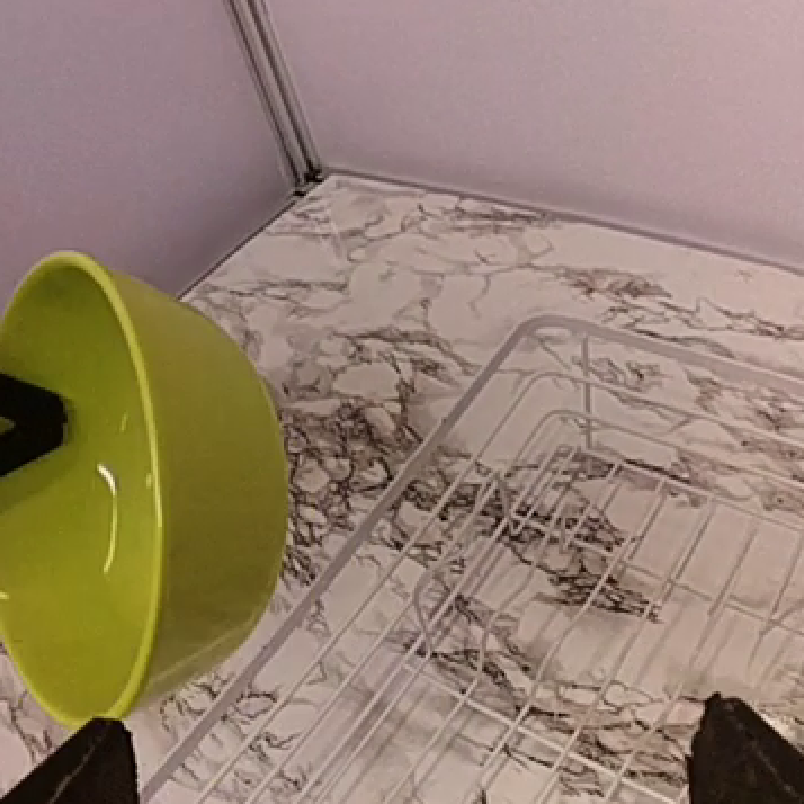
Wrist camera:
What's the straight-line gap from fingertip to the pale green bowl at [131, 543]? Answer in centimeters. Reply in plain English.
Answer:
From the fingertips, the distance to the pale green bowl comes to 14.4cm.
tool tip to the rack at [640, 525], distance please
Answer in centimeters. Reply in plain English.
Answer:
The separation between the fingertips and the rack at [640, 525] measures 38.3cm.
